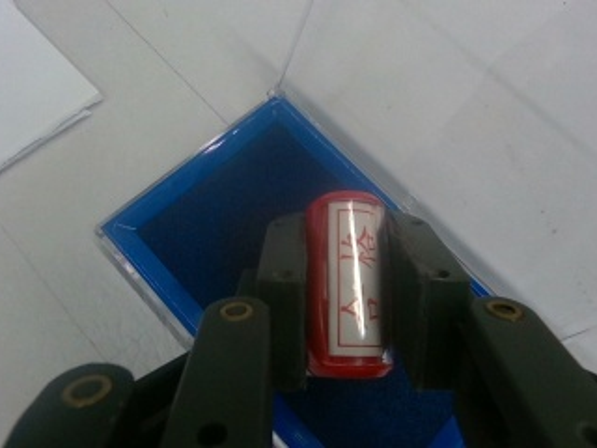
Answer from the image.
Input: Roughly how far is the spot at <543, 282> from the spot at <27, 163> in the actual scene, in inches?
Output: 8.3 inches.
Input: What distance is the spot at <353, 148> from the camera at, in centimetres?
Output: 17.2 centimetres.
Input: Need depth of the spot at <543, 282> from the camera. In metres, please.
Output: 0.159 metres.
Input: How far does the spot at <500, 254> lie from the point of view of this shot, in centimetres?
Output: 16.2 centimetres.
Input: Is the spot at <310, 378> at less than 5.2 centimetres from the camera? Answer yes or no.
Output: No.
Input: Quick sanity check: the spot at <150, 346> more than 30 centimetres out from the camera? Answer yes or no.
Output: No.
